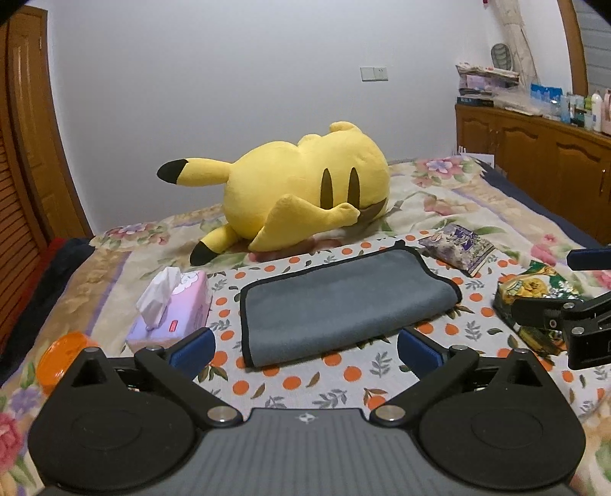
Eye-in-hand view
Question: how far apart pixel (181,58) and pixel (111,78)
Use mm.
Answer: 466

Question: farther from camera: the green-and-gold packet than pixel (512,131)? Answer yes or no.
Answer: No

Question: Is a tissue box in the frame? Answer yes or no.
Answer: Yes

Question: For pixel (316,197) and pixel (212,126), whose distance to the camera is larger?
Answer: pixel (212,126)

